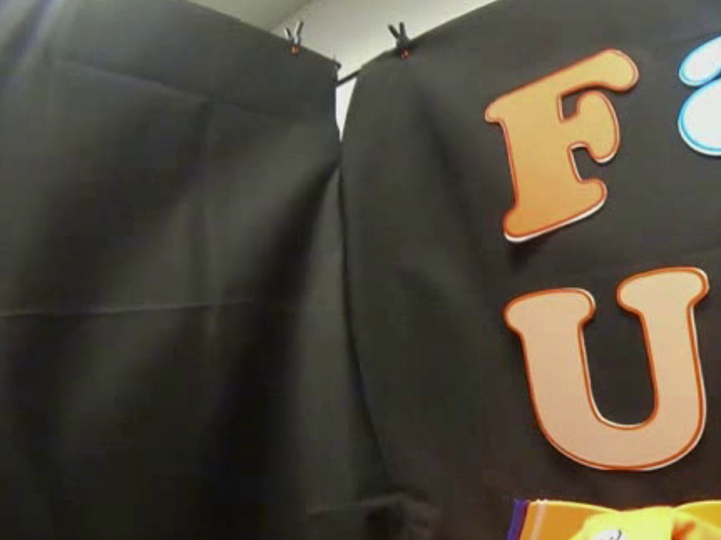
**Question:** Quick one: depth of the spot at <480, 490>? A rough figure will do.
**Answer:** 89 cm

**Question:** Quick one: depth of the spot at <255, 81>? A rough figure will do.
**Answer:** 117 cm

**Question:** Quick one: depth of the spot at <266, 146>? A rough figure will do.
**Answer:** 115 cm

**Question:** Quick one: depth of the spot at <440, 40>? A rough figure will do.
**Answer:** 125 cm

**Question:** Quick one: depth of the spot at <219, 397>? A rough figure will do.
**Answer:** 89 cm

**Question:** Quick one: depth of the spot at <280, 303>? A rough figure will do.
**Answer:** 103 cm

